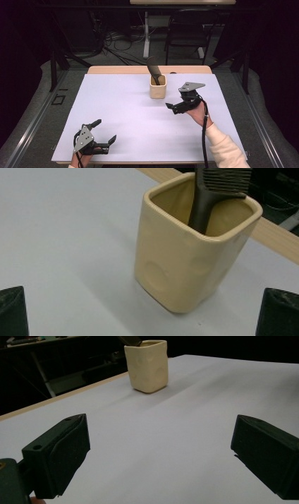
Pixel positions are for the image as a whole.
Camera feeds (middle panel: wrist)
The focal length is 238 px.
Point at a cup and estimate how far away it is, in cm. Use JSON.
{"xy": [188, 250], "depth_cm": 18.2}
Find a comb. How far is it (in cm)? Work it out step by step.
Location: (217, 177)
Endpoints: (195, 187), (245, 193)
Size in the image = sqrt((245 - 195)^2 + (193 - 187)^2) = 50 px
Actual size ≈ 4.2 cm
Distance = focal length * actual size / size in the image = 238 * 4.2 / 50 = 20.0 cm
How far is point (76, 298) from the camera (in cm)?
26.2
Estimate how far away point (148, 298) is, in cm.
26.6
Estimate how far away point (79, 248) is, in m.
0.312
